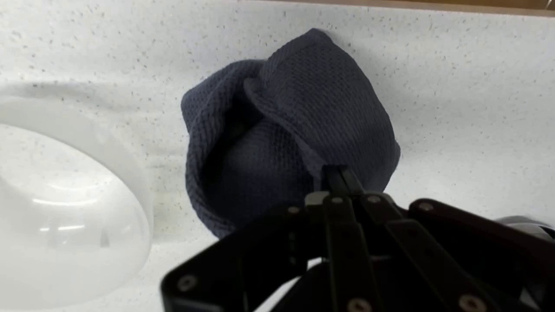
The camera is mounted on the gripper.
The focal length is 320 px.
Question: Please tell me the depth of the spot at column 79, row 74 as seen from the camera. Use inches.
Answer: about 10 in

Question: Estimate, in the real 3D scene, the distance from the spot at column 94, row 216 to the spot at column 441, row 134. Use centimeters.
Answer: about 39 cm

